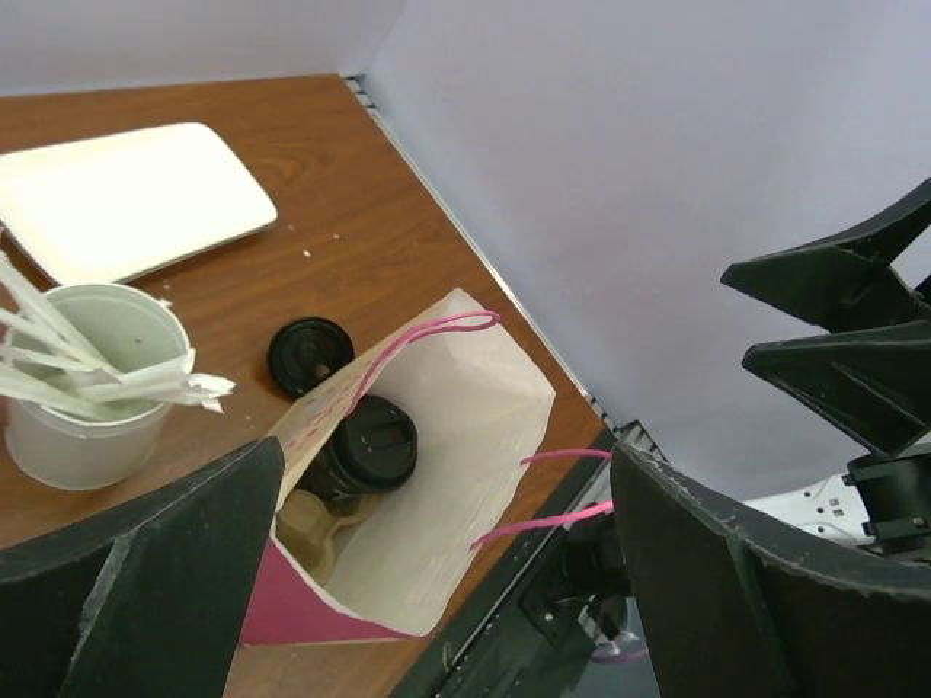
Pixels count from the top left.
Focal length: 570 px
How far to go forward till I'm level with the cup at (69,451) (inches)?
5.2 in
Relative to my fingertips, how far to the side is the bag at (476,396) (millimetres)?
11 mm right
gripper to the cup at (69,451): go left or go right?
left
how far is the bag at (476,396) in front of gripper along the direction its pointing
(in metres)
0.209 m
